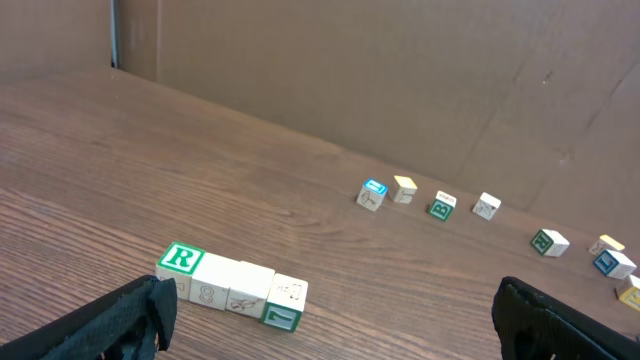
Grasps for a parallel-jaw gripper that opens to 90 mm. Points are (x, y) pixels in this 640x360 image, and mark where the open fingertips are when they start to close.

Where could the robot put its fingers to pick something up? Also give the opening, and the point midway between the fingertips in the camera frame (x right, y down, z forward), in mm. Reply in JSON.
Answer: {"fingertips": [[354, 191], [387, 208]], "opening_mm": 53, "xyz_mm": [72, 28, 470]}

